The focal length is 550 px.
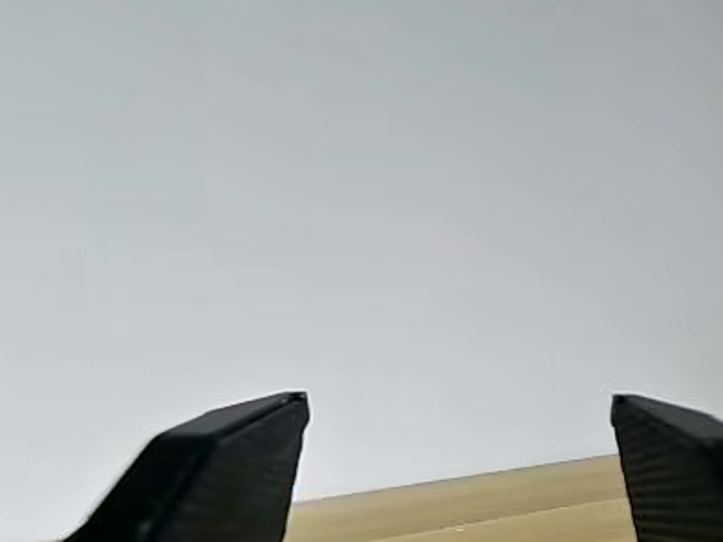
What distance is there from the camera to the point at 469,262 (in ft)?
2.155

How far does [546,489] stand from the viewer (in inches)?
22.08

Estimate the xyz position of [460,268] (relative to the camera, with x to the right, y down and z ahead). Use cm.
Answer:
(11.8, -0.4, 65.6)

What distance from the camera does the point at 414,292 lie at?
0.649m

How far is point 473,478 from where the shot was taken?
63.3cm

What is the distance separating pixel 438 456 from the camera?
2.126ft

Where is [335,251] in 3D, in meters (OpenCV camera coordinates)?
(-0.027, -0.020, 0.639)

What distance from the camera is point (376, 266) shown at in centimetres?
64.4

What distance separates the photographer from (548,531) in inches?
17.77

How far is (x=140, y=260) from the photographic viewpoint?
61.7 centimetres

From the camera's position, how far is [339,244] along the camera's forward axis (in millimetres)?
640

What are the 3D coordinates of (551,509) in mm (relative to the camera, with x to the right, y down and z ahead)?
(186, 235, 502)
